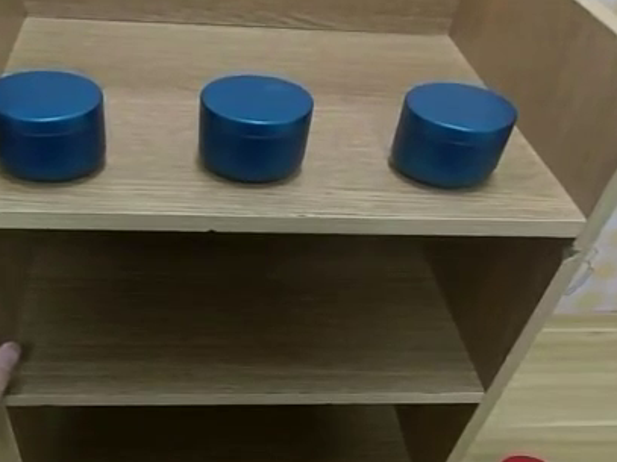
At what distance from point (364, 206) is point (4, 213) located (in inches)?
6.57

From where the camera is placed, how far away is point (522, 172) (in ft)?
1.30

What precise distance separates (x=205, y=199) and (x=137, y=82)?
5.37 inches

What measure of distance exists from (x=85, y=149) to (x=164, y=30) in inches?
8.01

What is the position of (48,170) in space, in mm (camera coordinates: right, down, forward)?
(-121, -32, 326)

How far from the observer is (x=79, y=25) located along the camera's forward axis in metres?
0.49

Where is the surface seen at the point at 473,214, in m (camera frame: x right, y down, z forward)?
(0.078, -0.008, 0.354)

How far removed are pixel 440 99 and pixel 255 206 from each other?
0.361 feet

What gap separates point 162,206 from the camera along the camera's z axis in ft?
1.07

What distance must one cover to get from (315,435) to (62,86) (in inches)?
14.97

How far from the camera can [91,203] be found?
0.32 metres

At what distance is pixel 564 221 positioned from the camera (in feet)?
1.18

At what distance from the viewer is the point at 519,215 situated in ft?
1.18

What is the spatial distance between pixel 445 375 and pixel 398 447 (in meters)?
0.16

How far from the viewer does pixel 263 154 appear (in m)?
0.35

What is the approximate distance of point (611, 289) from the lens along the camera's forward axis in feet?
2.59

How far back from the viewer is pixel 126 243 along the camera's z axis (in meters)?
0.52

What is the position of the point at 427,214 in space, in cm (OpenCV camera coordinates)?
(5.6, -0.8, 34.7)
